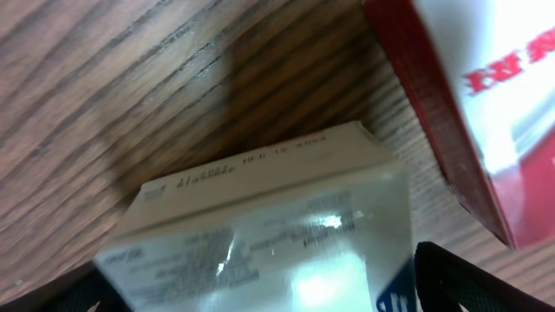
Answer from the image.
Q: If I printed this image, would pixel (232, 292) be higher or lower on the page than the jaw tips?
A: Pixel (232, 292) is lower in the image.
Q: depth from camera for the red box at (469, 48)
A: I'd estimate 58 millimeters.
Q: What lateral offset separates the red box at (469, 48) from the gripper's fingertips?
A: Just about 41 millimeters right.
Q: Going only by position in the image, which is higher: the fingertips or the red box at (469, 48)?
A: In the image, the red box at (469, 48) appears higher than the fingertips.
